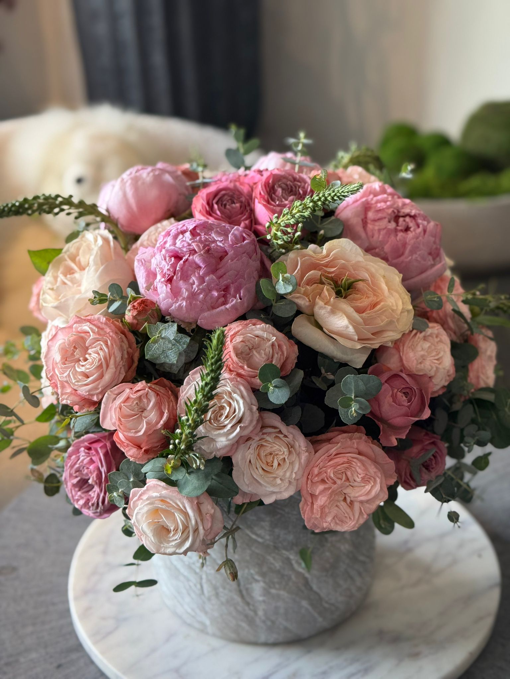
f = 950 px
The distance of the cream rose at [350, 305] from the spot at pixel [402, 317] is about 3.9 cm.
The textured gray vase at [271, 579] sits 77.1 cm from the camera.
The camera sees the cream rose at [350, 305] at a depth of 66.0 cm.
The textured gray vase at [271, 579] and the spot at pixel [109, 458] sit about 17.8 cm from each other.
The range from the camera to the spot at pixel [402, 317] is 66.7 cm.
The camera depth at the spot at pixel [318, 227] is 71.5 cm.
The spot at pixel [106, 328] has a depth from the camera of 66.9 cm.
The z-distance from the camera to the spot at pixel [109, 458] is 69.9 cm.
